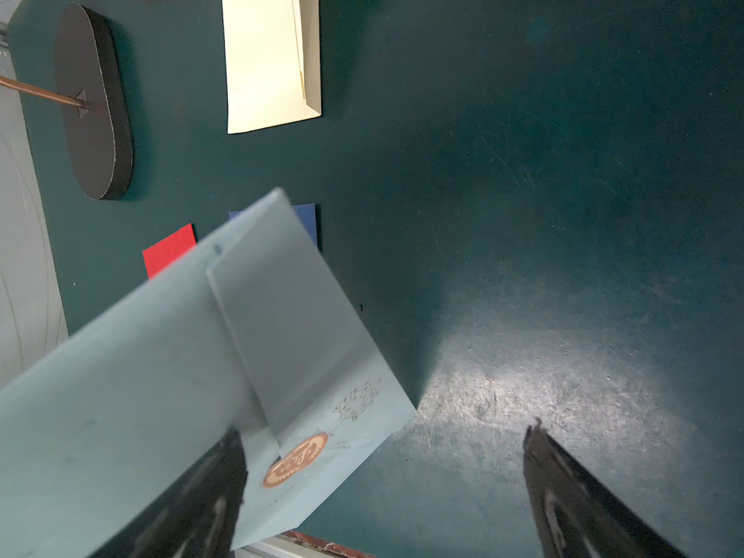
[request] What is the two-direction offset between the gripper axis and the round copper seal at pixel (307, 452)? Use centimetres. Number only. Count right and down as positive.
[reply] (-3.3, 4.1)
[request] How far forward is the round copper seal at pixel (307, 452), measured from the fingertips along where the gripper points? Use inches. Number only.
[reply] 1.1
